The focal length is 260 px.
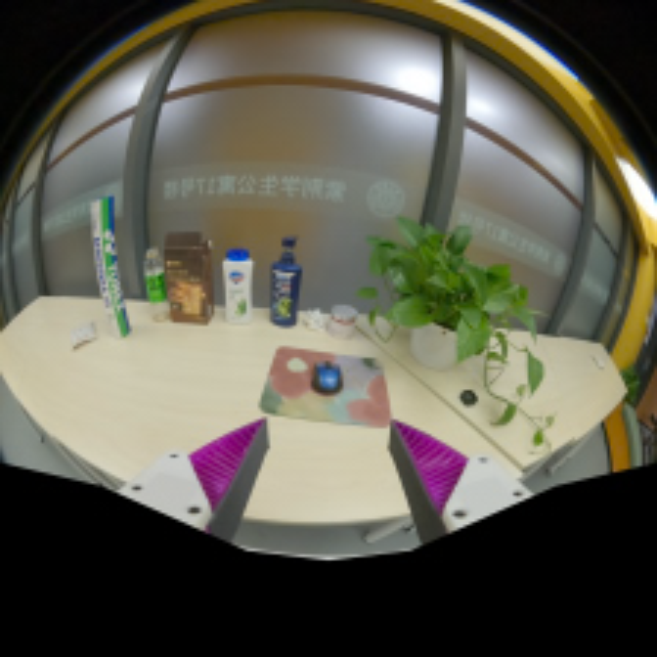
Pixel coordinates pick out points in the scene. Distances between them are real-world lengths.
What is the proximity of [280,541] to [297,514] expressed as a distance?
0.78m

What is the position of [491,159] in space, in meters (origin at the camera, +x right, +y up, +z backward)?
(0.576, 0.595, -0.612)

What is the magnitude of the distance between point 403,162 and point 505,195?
1.440 feet

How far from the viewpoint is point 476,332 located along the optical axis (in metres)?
0.42

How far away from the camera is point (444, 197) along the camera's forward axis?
63.4 cm

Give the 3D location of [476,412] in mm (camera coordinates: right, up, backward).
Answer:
(349, -199, -510)

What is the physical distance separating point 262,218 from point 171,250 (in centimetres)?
30.1

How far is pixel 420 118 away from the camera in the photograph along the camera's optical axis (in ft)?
1.81

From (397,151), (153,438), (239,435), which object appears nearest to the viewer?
(239,435)

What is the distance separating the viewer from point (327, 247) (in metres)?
0.78

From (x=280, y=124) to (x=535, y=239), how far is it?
42.71 inches

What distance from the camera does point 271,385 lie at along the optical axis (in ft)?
1.66

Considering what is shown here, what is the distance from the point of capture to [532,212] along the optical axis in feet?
2.36

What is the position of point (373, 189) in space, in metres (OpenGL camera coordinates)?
(0.137, 0.421, -0.692)

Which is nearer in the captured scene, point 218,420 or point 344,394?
point 218,420

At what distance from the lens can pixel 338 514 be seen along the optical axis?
300mm

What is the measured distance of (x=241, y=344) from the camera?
0.60 meters

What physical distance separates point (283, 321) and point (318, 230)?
30.4 centimetres

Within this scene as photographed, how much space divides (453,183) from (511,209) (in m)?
0.36

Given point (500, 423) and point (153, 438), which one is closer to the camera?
point (153, 438)

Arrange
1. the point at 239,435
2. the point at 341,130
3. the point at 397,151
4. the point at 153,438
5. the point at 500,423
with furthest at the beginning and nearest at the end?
the point at 397,151, the point at 341,130, the point at 500,423, the point at 153,438, the point at 239,435

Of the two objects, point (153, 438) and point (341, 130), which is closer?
point (153, 438)

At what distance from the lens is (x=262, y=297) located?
0.86 meters
